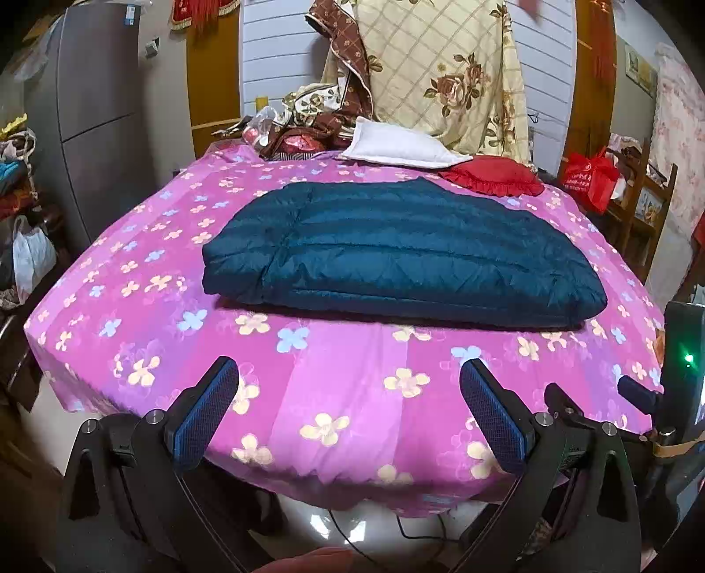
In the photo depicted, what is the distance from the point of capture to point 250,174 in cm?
74.2

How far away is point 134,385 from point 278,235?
0.829 feet

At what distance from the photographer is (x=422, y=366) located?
0.273 metres

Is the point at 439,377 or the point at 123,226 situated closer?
the point at 439,377

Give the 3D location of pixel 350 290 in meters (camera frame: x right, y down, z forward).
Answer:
(0.001, 0.002, 0.284)

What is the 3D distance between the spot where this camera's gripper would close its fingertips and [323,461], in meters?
0.131

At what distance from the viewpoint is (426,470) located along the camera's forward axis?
0.189 metres

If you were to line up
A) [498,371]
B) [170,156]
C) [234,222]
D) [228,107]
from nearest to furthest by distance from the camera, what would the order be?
[498,371] < [234,222] < [228,107] < [170,156]

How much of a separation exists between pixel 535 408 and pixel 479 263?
17.7 cm

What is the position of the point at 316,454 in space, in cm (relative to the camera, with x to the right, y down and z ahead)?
(-2.8, 14.2, 20.1)

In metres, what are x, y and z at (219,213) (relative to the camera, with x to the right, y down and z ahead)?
(-0.286, -0.166, 0.536)

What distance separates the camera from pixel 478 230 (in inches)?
12.56

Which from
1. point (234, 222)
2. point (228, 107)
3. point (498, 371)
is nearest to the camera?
point (498, 371)

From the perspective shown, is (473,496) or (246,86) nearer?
(473,496)

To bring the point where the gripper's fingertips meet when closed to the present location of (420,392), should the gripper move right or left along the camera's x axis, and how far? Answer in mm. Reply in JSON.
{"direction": "right", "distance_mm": 70}

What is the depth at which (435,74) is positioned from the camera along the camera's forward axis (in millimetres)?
843

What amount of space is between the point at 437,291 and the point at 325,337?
132 mm

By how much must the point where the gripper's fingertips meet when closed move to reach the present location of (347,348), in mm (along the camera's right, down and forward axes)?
(-2, 30, 159)

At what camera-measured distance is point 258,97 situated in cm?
104.4

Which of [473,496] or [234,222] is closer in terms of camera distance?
[473,496]

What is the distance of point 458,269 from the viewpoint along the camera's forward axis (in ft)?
0.903

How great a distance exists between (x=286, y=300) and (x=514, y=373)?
0.276 meters

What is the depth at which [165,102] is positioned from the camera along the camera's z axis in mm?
1065

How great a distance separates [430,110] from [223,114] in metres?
1.043

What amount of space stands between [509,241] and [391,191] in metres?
0.182

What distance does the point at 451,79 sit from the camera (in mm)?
828

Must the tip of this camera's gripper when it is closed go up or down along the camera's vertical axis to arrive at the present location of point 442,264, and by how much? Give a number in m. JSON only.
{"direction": "up", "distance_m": 0.061}
